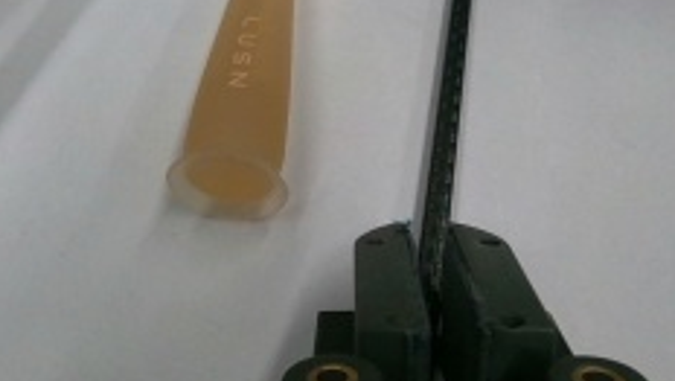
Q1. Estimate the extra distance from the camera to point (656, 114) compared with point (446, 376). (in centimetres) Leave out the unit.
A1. 4.7

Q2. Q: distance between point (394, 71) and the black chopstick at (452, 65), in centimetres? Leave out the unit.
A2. 1.3

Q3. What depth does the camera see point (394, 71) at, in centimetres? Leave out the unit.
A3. 14.0

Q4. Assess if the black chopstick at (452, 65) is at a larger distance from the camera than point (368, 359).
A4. yep

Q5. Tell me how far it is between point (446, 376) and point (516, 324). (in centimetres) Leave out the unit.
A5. 1.8

